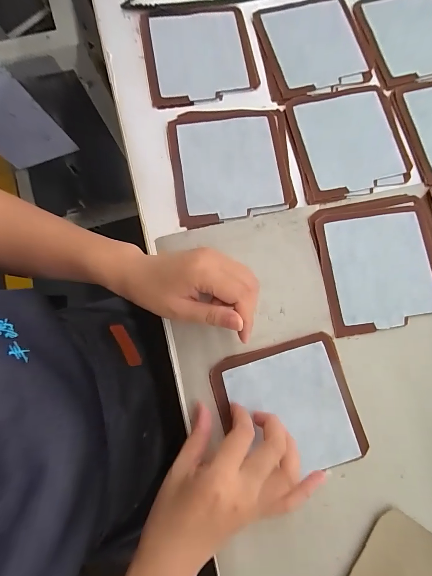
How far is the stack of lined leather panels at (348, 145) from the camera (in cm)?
35.7
